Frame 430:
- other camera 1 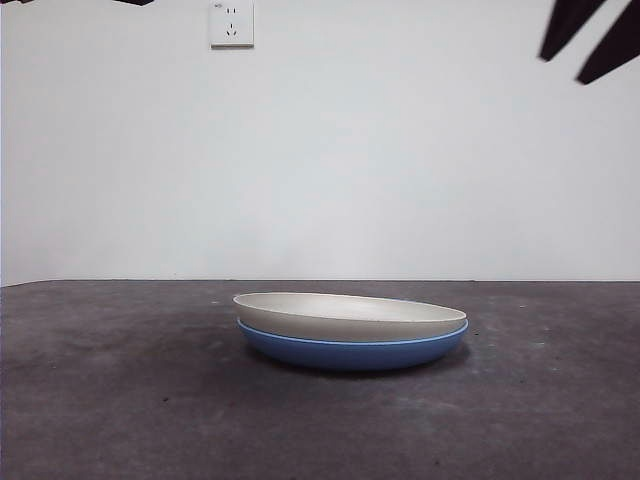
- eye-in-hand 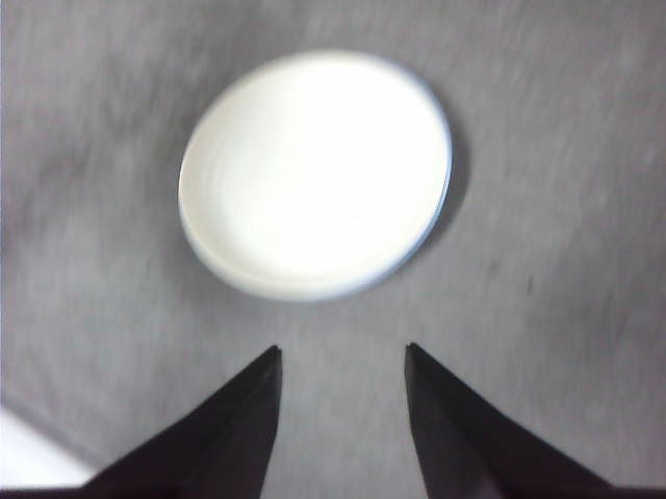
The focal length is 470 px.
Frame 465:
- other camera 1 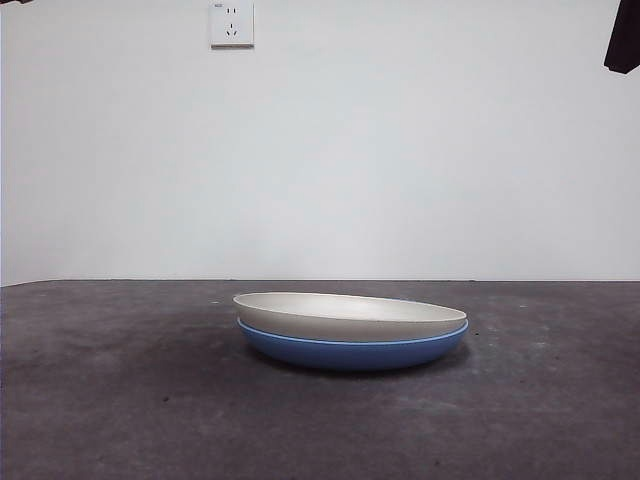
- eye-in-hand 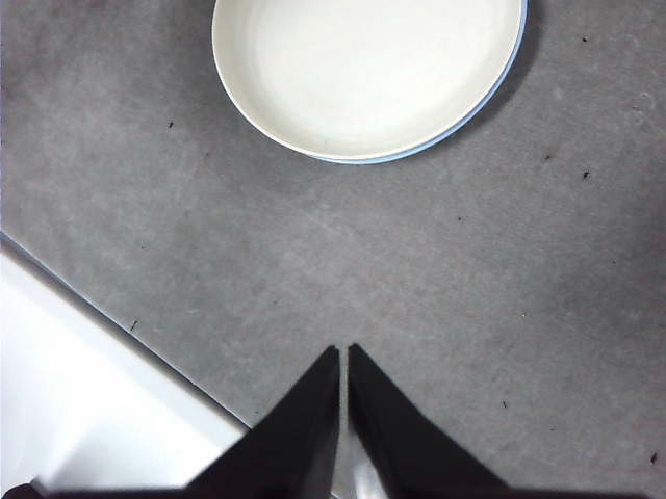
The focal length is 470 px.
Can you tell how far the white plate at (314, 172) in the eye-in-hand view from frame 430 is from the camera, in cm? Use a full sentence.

The camera depth at the white plate at (314, 172) in the eye-in-hand view from frame 430 is 37.8 centimeters.

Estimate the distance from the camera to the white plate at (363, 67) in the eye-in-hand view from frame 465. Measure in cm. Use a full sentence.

The distance from the camera to the white plate at (363, 67) in the eye-in-hand view from frame 465 is 33.3 centimeters.

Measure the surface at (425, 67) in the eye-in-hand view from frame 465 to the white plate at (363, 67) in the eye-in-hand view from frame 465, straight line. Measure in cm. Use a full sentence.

The estimated distance from the white plate at (363, 67) in the eye-in-hand view from frame 465 to the surface at (425, 67) in the eye-in-hand view from frame 465 is 4.4 centimeters.

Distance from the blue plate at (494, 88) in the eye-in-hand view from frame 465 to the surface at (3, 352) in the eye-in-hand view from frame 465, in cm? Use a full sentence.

The direct distance between the surface at (3, 352) in the eye-in-hand view from frame 465 and the blue plate at (494, 88) in the eye-in-hand view from frame 465 works out to 42.4 centimeters.

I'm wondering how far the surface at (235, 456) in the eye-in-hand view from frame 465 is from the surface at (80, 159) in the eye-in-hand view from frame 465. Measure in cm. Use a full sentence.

Taking depth into account, the surface at (80, 159) in the eye-in-hand view from frame 465 and the surface at (235, 456) in the eye-in-hand view from frame 465 are 39.0 centimeters apart.

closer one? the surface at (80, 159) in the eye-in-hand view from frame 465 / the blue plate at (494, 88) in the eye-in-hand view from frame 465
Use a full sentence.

The surface at (80, 159) in the eye-in-hand view from frame 465 and the blue plate at (494, 88) in the eye-in-hand view from frame 465 differ in depth, and the closer of them is the blue plate at (494, 88) in the eye-in-hand view from frame 465.

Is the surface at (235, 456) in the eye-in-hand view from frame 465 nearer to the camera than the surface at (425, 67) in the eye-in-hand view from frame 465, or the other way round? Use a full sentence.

When the surface at (425, 67) in the eye-in-hand view from frame 465 and the surface at (235, 456) in the eye-in-hand view from frame 465 are compared by distance to the camera, the closer is the surface at (235, 456) in the eye-in-hand view from frame 465.

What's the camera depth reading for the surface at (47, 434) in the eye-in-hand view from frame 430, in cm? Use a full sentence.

From the lens, the surface at (47, 434) in the eye-in-hand view from frame 430 is about 38.1 centimeters away.

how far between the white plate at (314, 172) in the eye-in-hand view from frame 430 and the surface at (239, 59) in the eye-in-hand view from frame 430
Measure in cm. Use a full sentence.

As the crow flies, the white plate at (314, 172) in the eye-in-hand view from frame 430 to the surface at (239, 59) in the eye-in-hand view from frame 430 is 15.1 centimeters.

